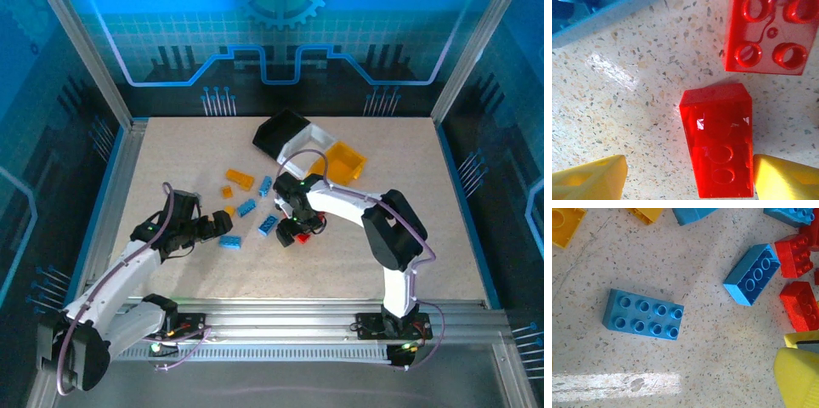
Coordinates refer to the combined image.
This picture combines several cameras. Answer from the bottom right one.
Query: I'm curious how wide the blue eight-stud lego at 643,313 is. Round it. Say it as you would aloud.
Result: Three centimetres
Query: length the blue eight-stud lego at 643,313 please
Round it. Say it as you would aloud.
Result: Seven centimetres
